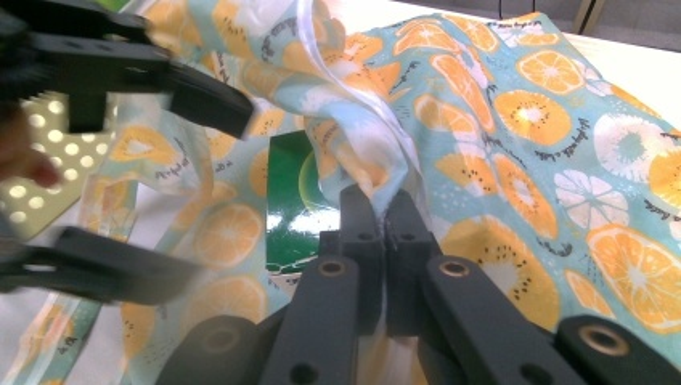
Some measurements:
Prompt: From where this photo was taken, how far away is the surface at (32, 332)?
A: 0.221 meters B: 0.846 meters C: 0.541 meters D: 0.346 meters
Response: A

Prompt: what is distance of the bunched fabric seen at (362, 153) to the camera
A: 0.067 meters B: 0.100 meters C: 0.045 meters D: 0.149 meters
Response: B

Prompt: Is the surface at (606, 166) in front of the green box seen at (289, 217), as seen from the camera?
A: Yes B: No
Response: B

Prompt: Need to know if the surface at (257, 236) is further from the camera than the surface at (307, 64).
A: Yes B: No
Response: A

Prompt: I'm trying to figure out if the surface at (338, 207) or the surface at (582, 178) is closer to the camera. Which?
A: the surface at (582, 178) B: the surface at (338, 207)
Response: B

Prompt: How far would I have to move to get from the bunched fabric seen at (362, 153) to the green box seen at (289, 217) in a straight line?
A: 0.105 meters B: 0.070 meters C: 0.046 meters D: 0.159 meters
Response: C

